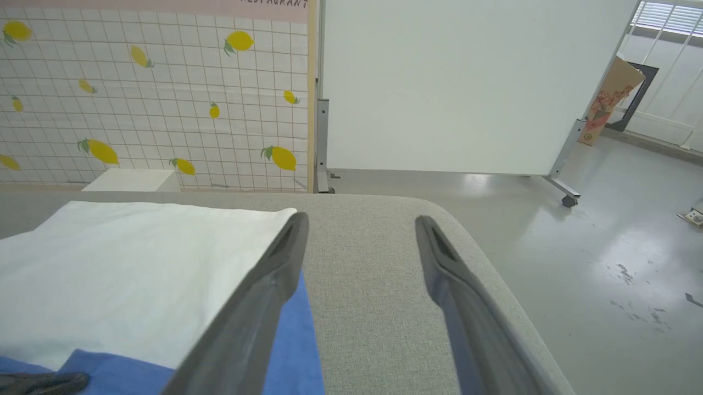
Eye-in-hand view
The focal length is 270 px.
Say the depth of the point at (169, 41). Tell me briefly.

The camera sees the point at (169, 41) at a depth of 726 millimetres.

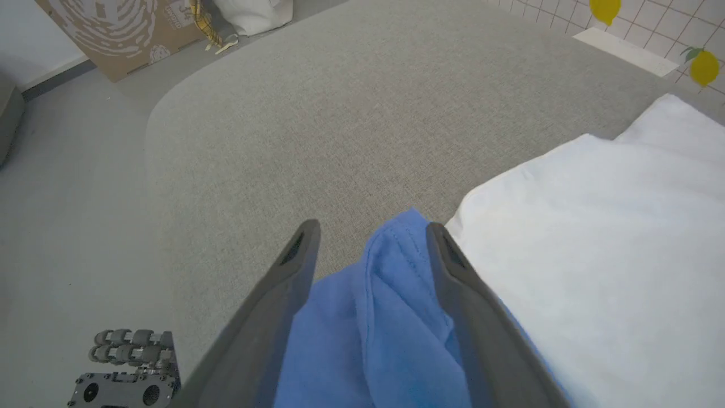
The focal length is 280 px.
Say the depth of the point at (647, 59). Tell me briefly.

The camera sees the point at (647, 59) at a depth of 580 millimetres.

